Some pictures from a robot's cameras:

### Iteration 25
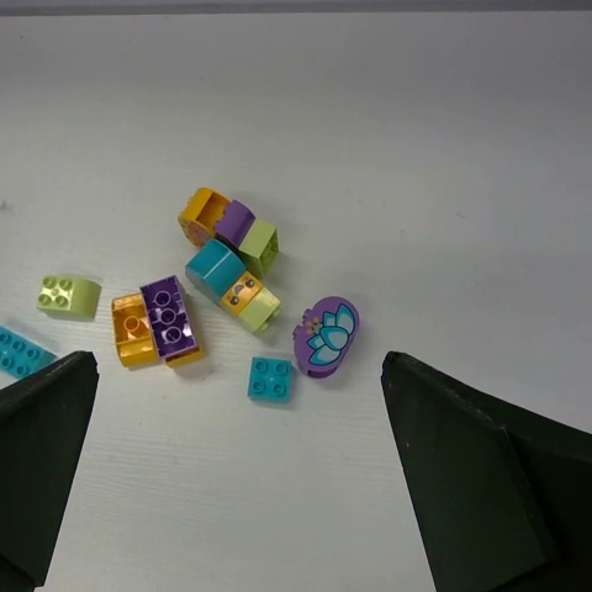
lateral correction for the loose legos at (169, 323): Left
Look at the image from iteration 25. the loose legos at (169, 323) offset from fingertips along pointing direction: 151 millimeters

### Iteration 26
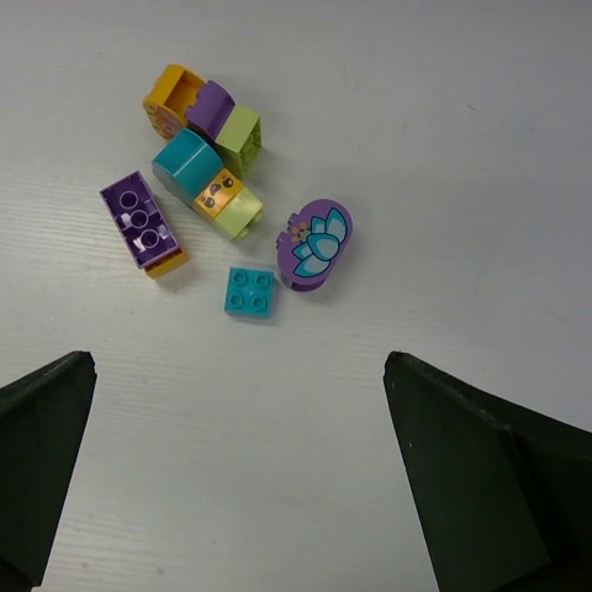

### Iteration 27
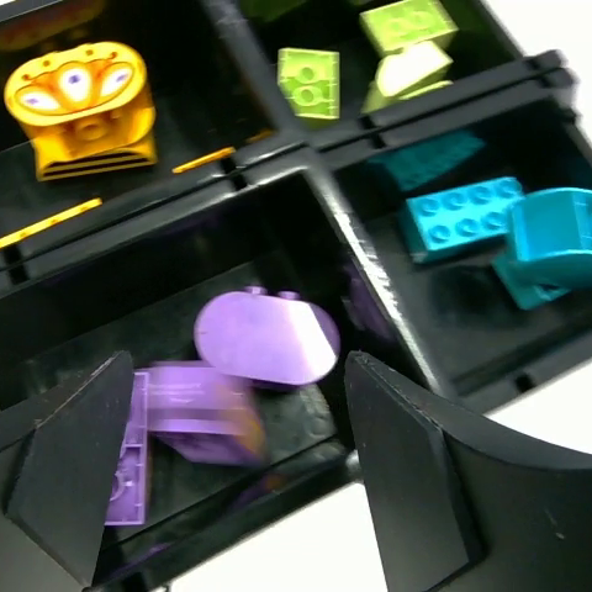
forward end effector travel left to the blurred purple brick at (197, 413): 15 millimeters
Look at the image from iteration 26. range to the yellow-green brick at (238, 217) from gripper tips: 200 millimeters
